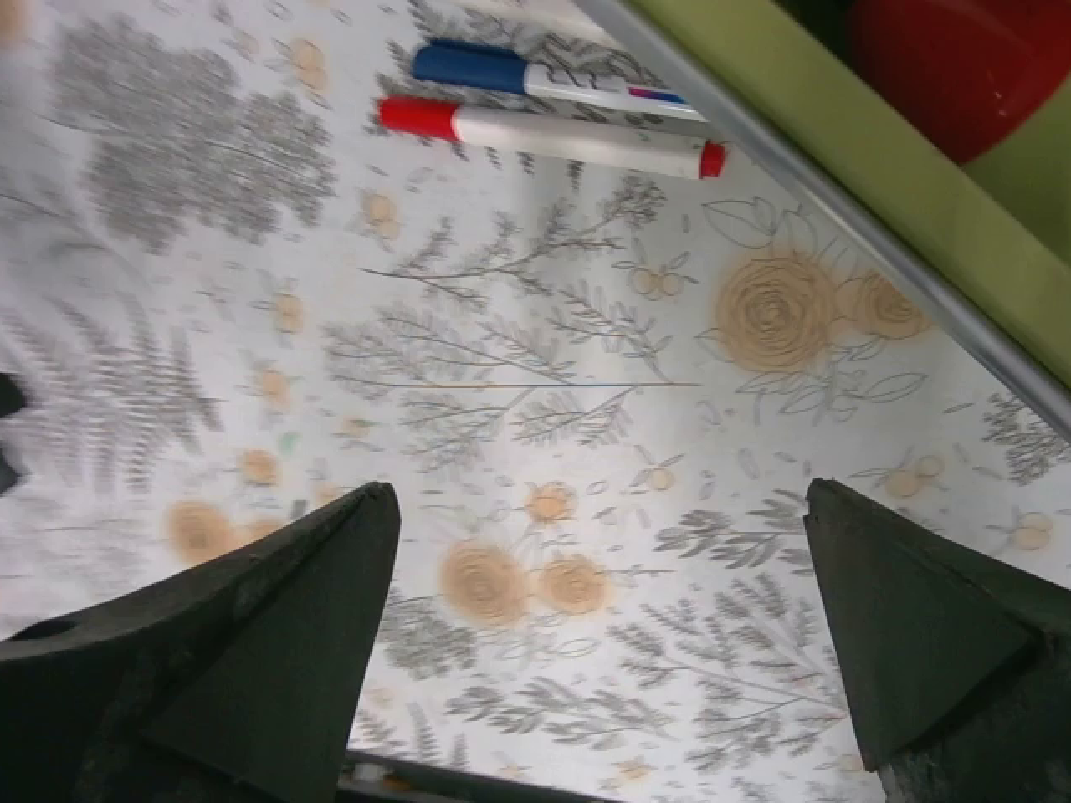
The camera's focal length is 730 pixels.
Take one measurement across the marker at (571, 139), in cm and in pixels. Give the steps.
True size: about 12.3 cm
Edge pixels: (379, 112), (724, 162)
Size in pixels = sqrt((724 - 379)^2 + (162 - 112)^2) = 349 px
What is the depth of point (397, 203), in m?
0.275
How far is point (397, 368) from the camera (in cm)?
29.7
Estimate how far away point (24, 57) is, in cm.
29.4
